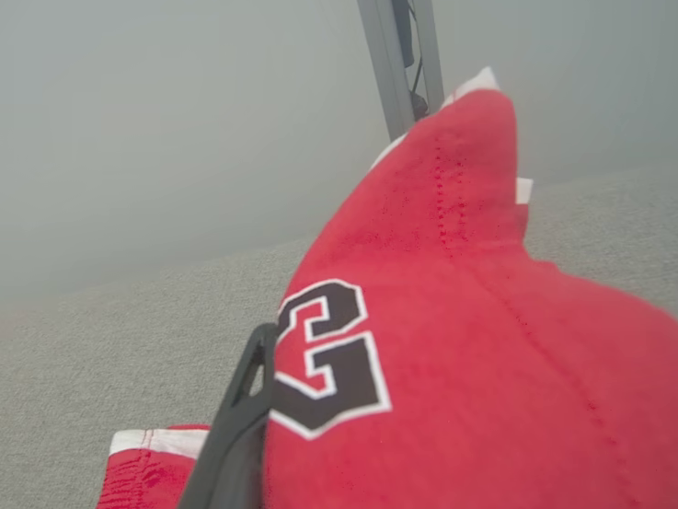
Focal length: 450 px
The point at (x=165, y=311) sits 326 mm from the camera.
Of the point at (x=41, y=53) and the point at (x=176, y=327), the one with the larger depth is the point at (x=41, y=53).
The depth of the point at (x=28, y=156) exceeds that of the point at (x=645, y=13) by 79 mm.
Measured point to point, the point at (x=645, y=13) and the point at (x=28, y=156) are 737 mm apart.
